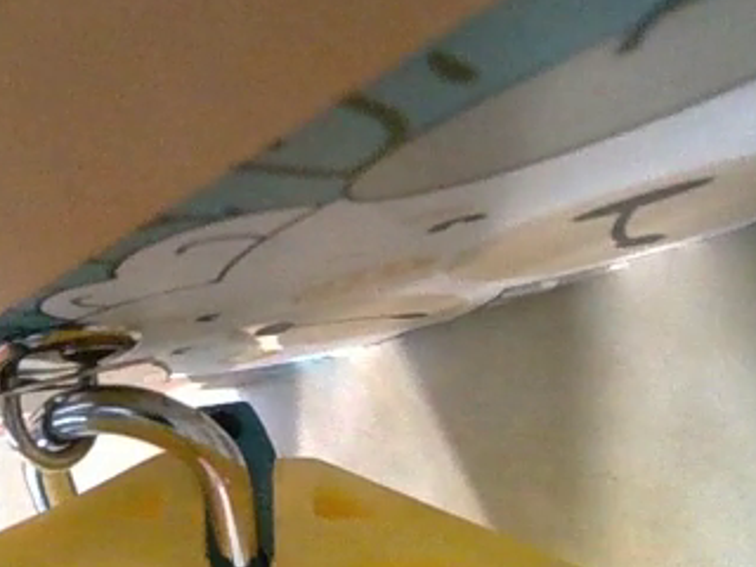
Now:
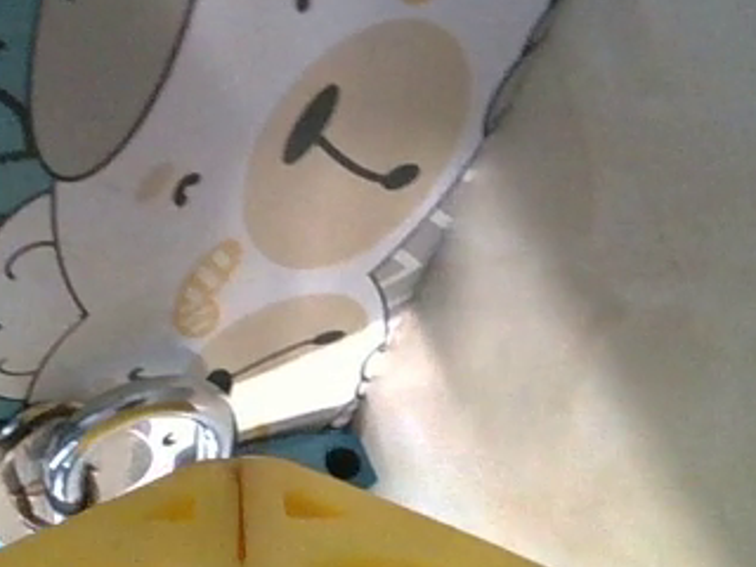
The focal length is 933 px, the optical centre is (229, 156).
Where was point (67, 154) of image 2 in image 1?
moved
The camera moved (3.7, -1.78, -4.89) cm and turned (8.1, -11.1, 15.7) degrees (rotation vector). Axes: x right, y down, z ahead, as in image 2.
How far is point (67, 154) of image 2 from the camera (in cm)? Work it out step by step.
In image 1: it moved, so can't triangulate
Estimated depth ≈ 7.4 cm
